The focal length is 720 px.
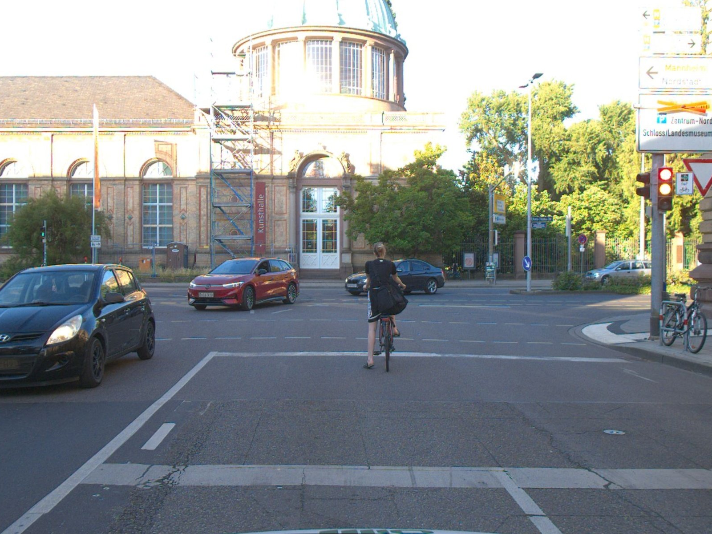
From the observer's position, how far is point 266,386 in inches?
345

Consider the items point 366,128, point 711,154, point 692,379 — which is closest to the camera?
point 692,379

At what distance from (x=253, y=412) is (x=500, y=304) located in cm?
1847

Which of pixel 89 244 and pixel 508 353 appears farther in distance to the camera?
pixel 89 244

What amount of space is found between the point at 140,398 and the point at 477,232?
44932 millimetres

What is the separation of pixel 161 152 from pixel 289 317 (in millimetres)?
32594

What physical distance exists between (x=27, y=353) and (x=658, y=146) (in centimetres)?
1184

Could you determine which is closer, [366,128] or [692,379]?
[692,379]

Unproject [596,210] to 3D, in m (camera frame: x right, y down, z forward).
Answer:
(20.43, -4.56, 61.41)

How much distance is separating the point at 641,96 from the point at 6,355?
12.1m

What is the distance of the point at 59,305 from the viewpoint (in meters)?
9.13

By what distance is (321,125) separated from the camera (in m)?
47.4

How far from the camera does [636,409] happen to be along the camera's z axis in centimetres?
765

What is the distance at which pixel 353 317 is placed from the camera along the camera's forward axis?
19.2 metres

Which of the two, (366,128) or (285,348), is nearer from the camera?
(285,348)

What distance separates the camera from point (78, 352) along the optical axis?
862 centimetres

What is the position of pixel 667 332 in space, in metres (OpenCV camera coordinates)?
(5.64, 1.13, 13.17)

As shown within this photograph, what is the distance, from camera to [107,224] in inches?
1748

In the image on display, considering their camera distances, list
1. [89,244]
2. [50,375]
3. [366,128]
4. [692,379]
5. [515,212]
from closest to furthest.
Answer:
[50,375]
[692,379]
[89,244]
[366,128]
[515,212]

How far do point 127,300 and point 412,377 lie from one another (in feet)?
13.1

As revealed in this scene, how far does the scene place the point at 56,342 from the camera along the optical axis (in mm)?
8585

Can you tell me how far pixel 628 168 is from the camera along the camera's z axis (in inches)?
2135

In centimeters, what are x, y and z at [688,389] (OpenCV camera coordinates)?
(415, 146, 909)
